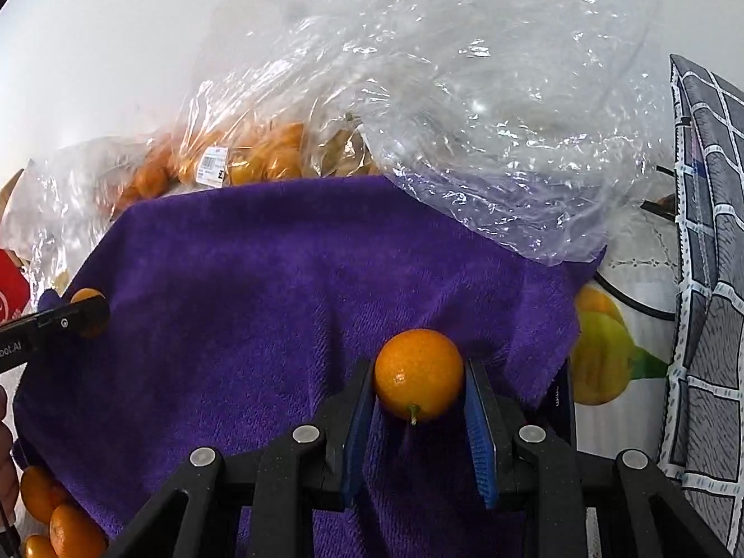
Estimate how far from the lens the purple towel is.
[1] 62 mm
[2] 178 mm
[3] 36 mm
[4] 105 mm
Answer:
[2] 178 mm
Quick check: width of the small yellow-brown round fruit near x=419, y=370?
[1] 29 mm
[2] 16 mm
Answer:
[1] 29 mm
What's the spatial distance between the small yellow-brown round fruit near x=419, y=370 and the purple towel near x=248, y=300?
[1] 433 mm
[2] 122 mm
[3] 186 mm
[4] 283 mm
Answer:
[2] 122 mm
